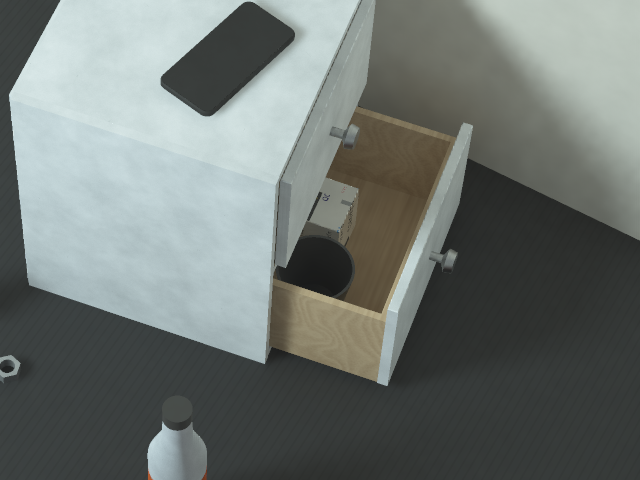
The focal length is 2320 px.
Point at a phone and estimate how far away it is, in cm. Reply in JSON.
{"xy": [227, 58], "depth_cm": 235.1}
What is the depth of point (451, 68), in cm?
262.3
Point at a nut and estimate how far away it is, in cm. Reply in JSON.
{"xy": [12, 374], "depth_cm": 253.0}
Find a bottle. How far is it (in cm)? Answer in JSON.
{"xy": [177, 445], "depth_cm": 229.8}
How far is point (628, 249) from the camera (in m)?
2.677
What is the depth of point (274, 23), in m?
2.379
